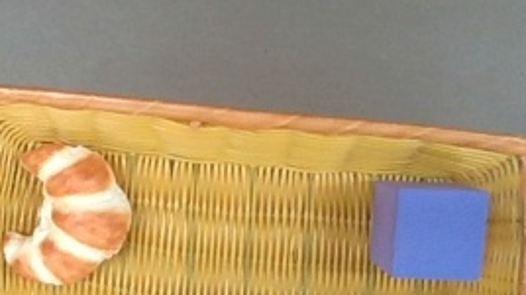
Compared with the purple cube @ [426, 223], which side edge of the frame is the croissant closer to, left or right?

Left

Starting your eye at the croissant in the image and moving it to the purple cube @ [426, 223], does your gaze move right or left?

Right

